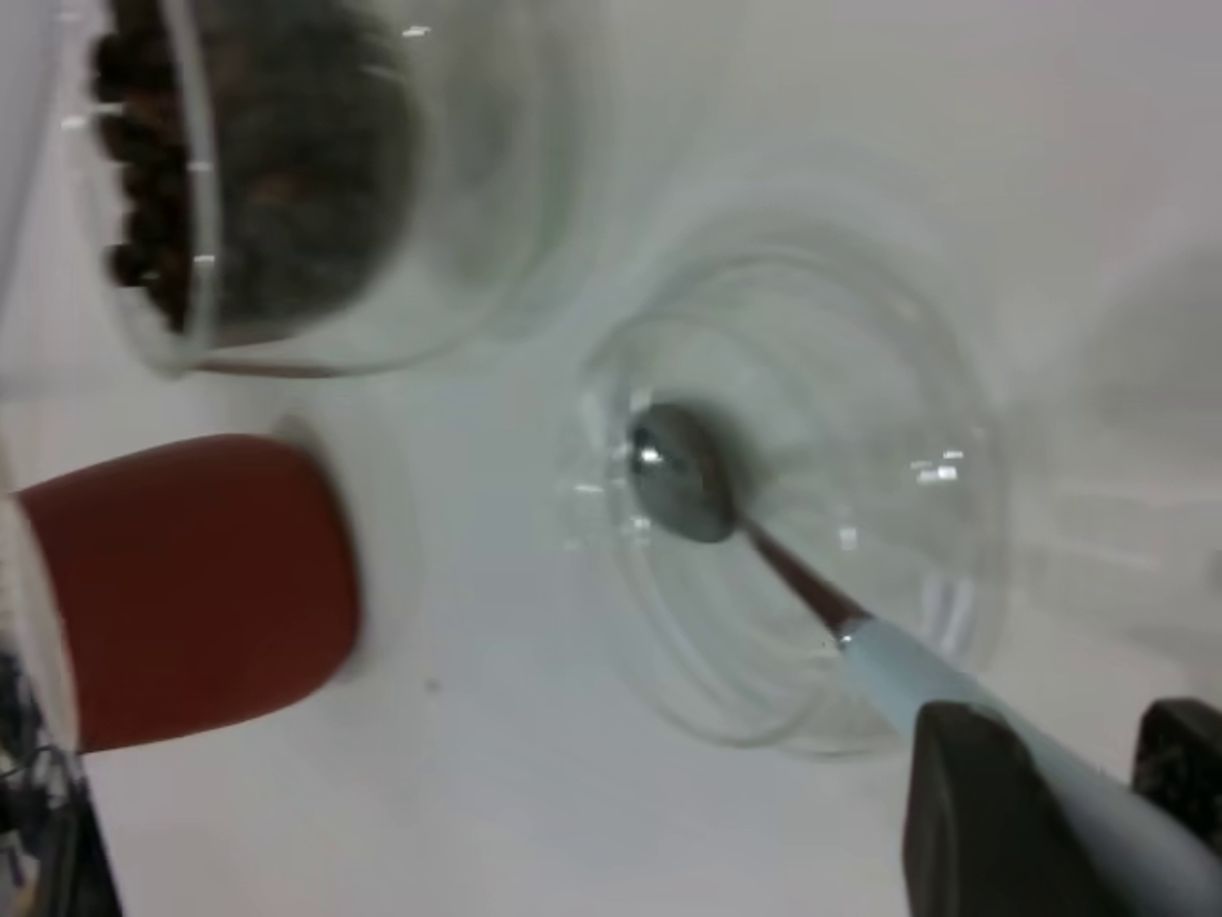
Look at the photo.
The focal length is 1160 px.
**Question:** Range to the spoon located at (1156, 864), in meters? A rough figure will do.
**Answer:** 0.10 meters

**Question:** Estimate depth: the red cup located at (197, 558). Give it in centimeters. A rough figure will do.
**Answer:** 34 centimeters

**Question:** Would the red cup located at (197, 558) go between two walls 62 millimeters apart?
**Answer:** no

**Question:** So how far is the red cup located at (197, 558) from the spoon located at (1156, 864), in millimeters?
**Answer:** 294 millimeters

